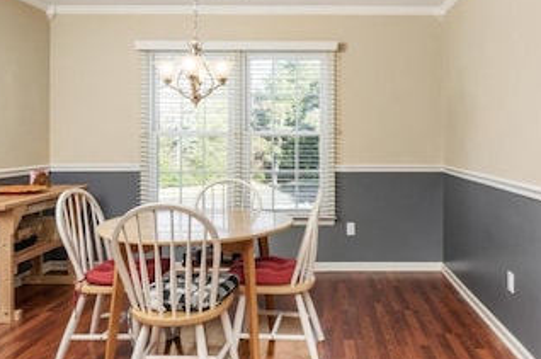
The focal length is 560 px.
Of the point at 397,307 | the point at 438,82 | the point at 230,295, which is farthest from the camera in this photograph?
the point at 438,82

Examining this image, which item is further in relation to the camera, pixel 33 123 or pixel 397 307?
pixel 33 123

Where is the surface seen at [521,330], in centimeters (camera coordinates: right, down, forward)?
(137, 82, 294)

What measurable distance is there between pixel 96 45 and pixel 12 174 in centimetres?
136

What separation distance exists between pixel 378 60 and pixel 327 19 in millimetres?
595

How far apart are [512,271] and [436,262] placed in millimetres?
1969

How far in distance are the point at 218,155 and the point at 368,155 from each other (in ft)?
4.50

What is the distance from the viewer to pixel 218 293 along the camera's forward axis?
2.68m

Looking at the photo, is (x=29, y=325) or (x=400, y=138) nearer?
(x=29, y=325)

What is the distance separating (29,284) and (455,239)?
3555 millimetres

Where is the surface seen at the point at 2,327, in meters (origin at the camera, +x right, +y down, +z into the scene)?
(-1.70, 0.94, 3.87)

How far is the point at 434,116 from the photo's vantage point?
4.93m

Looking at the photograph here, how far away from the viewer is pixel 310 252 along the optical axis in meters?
3.03

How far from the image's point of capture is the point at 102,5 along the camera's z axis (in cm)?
517

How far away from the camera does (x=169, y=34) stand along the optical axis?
5150mm

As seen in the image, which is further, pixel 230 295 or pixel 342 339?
pixel 342 339

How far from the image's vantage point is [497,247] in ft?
10.9

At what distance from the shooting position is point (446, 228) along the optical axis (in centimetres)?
483

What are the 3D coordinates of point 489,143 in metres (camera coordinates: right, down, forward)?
(1.44, -0.23, 3.52)

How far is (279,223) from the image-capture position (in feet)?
10.3

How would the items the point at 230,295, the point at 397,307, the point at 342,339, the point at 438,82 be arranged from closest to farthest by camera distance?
the point at 230,295 → the point at 342,339 → the point at 397,307 → the point at 438,82

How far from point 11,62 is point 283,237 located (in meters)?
2.68

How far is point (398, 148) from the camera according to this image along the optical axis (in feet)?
16.4
